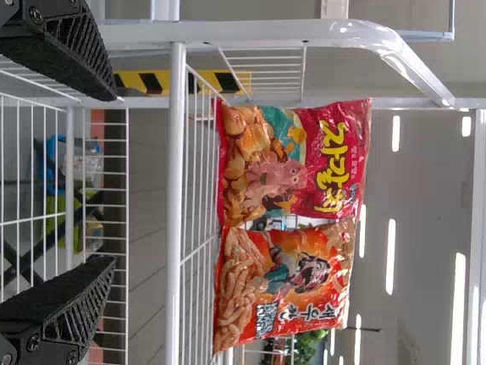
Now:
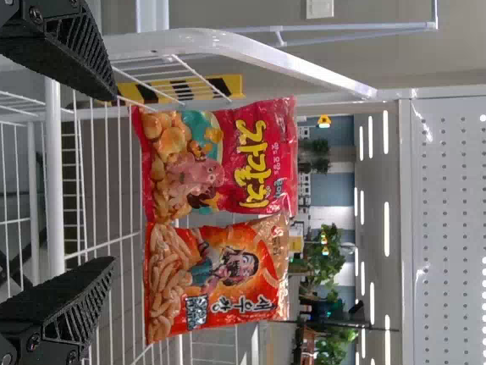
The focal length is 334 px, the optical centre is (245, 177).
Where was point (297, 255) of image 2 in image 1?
hidden
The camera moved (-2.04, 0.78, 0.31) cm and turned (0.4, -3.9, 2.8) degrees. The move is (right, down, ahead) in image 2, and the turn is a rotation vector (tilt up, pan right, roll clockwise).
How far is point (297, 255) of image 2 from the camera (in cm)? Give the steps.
In image 1: hidden, so can't triangulate
Depth by eye ≈ 794.1 cm
